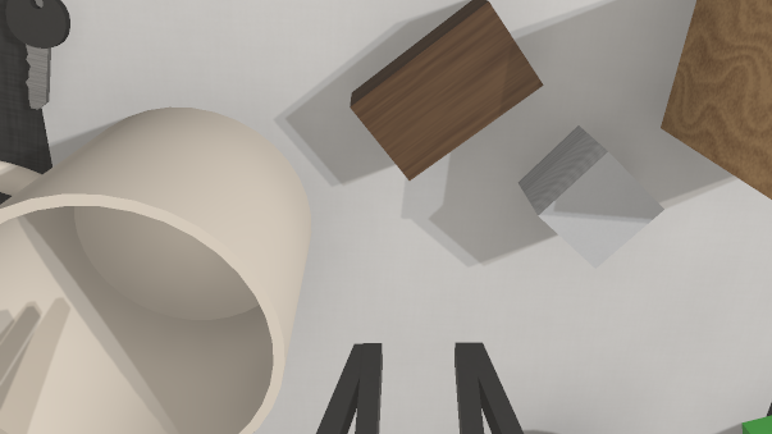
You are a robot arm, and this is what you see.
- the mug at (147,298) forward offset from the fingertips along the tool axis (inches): 4.1
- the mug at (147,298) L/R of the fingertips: left
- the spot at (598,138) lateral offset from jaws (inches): right: 2.7
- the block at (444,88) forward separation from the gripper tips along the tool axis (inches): 4.3
